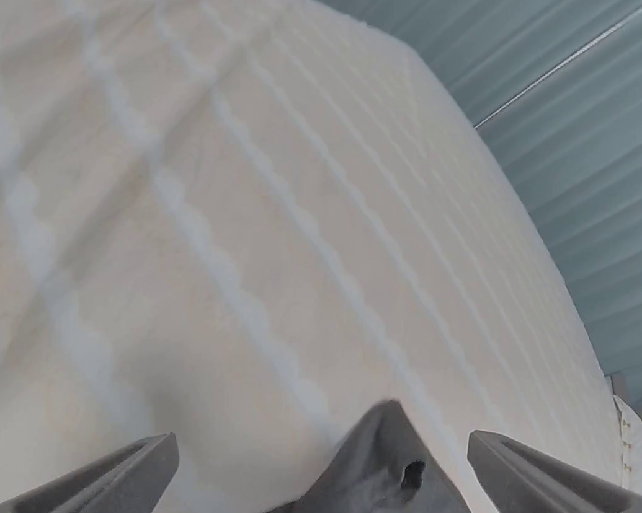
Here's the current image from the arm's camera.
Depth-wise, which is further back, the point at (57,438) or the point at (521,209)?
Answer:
The point at (521,209)
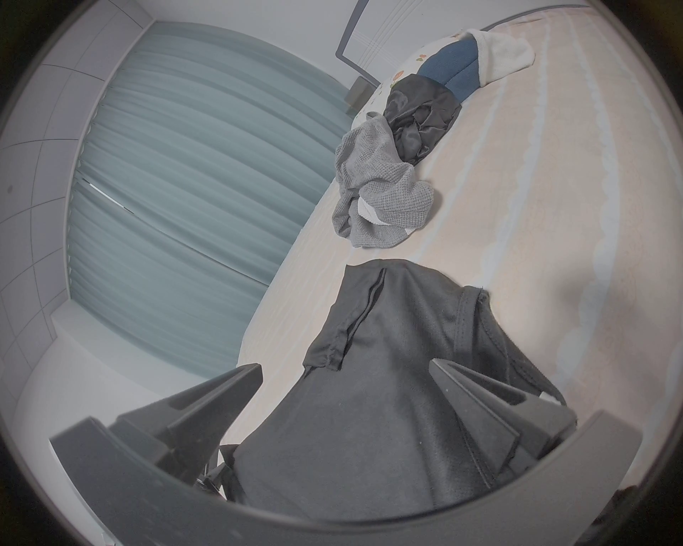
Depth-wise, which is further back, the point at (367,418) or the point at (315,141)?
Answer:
The point at (315,141)
